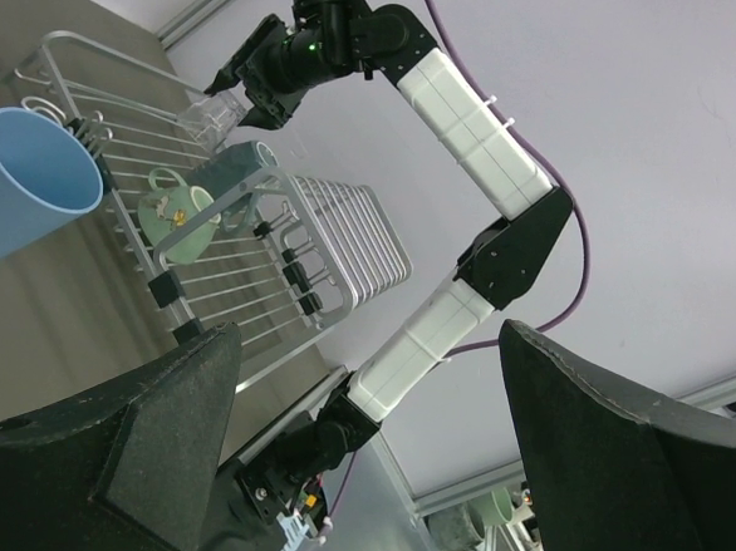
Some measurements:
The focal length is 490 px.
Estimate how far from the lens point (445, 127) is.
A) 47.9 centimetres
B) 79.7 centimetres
A)
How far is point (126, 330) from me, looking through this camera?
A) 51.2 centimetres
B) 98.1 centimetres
A)
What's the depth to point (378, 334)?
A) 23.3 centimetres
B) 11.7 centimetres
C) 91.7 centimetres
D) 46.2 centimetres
C)
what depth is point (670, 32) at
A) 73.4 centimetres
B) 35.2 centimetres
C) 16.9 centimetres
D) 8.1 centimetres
A)
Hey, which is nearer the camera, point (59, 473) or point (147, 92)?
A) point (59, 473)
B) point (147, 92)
A)
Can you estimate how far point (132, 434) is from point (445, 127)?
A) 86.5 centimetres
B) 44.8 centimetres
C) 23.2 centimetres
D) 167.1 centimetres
B)
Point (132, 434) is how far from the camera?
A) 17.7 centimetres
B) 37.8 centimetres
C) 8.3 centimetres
C)
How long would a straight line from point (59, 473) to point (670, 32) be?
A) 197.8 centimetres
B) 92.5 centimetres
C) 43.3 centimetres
B)
